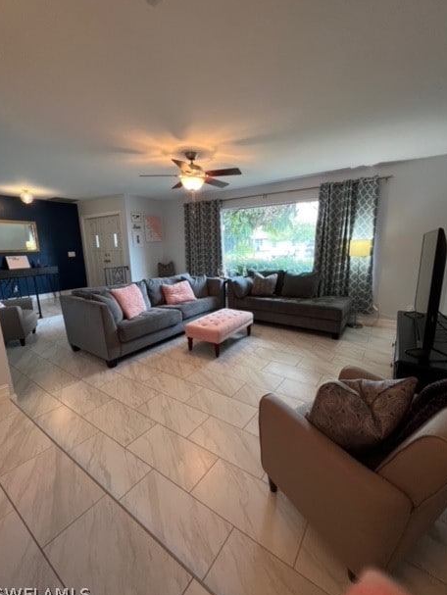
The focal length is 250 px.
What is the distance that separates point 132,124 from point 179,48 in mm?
1047

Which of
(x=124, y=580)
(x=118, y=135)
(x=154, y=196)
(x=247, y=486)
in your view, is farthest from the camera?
(x=154, y=196)

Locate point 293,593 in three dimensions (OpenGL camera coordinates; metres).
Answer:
(0.27, -1.14, -0.97)

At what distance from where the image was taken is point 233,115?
7.12ft

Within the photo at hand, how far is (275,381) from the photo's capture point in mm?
2426

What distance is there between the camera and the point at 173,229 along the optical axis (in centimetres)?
612

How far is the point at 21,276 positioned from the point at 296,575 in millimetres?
6450

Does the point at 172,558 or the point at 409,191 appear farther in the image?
the point at 409,191

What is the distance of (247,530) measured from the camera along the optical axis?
3.90 feet

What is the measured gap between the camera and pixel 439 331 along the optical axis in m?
2.17

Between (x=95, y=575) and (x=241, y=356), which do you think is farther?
(x=241, y=356)

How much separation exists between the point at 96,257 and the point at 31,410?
516 centimetres

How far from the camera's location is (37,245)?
5.99 meters

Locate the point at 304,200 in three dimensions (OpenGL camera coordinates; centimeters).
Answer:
(142, 170, -435)

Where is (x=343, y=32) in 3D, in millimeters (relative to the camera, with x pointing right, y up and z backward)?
(655, 1444, -1342)

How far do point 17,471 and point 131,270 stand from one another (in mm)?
4590

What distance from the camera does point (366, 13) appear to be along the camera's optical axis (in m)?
1.23

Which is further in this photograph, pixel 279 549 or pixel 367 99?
pixel 367 99

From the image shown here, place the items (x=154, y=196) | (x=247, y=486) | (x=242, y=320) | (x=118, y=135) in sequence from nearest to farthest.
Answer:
(x=247, y=486)
(x=118, y=135)
(x=242, y=320)
(x=154, y=196)

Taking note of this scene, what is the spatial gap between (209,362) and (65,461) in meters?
1.55

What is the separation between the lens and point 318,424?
1027 millimetres

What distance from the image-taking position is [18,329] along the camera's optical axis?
3.35 m

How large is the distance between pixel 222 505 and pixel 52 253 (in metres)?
6.89
